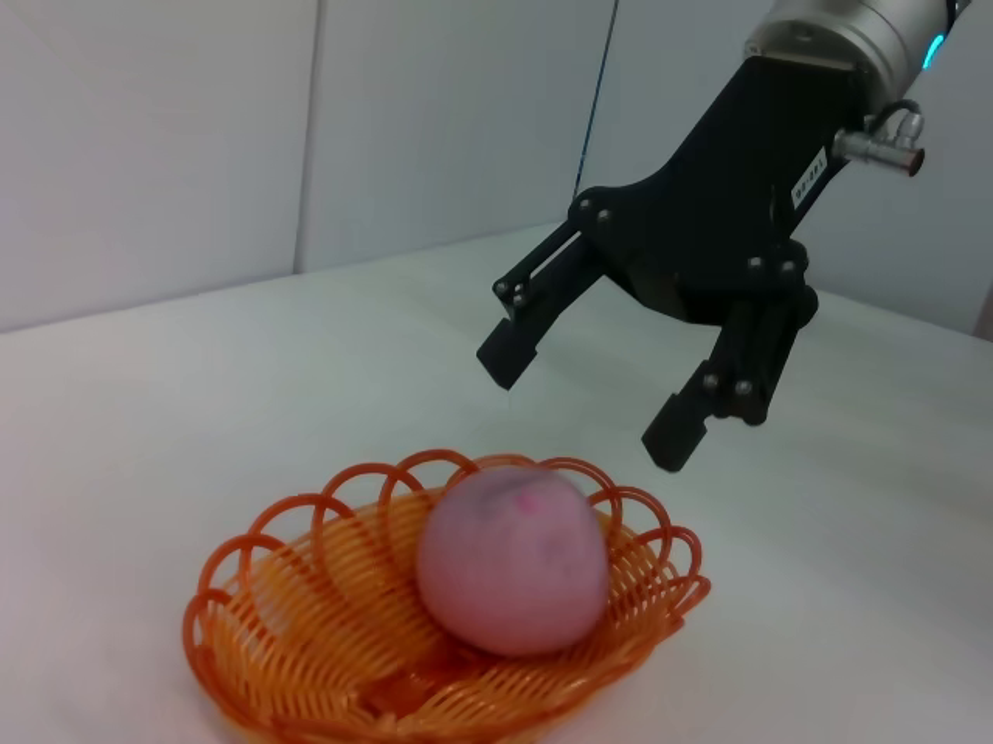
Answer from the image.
How much jaw opening does the peach require? Answer in centimetres. No need to be exact. Tell me briefly.
=> I'd say 6 centimetres.
depth from camera for the peach
Answer in centimetres. No need to be exact. Tell me briefly.
=> 29 centimetres or so.
From where this photo was taken, how far away is the basket? Answer in centimetres. No need to be exact. Tell me briefly.
=> Estimated at 28 centimetres.
